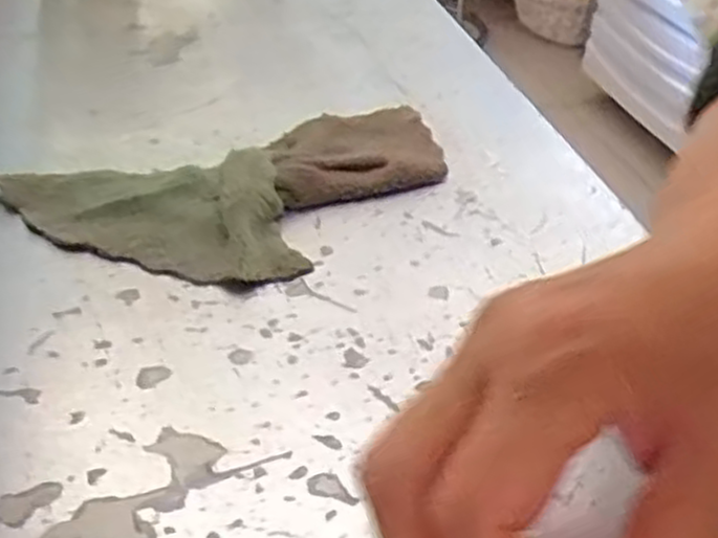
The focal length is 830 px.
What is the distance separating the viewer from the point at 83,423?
290mm

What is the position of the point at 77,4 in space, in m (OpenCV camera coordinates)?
(-0.208, -0.195, 0.602)

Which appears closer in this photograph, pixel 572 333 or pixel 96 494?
pixel 572 333

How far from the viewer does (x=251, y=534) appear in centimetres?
26.0

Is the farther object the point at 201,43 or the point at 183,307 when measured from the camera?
the point at 201,43

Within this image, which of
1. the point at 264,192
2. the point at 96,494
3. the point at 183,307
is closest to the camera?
the point at 96,494

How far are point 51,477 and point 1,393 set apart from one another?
47 millimetres

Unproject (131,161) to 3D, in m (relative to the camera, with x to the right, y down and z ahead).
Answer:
(-0.124, -0.059, 0.448)

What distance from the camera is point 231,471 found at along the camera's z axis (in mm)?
278

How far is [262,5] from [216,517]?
0.451 m

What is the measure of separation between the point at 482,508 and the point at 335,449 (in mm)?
120

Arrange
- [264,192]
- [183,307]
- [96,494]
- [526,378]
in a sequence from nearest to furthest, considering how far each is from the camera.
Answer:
[526,378], [96,494], [183,307], [264,192]

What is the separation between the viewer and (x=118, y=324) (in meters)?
0.332

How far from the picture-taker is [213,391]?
30.6cm

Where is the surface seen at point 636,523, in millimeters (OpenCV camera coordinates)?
(62, 57, 189)

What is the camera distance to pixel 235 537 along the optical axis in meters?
0.258

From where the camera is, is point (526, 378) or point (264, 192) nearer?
point (526, 378)

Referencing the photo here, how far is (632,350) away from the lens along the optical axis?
0.182m

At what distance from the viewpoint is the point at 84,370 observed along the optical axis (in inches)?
12.28

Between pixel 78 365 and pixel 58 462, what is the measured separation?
4.8 cm

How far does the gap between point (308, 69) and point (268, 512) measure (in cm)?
32.9

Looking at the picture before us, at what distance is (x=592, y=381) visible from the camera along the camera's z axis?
180 mm

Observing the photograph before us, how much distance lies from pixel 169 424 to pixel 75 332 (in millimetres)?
66
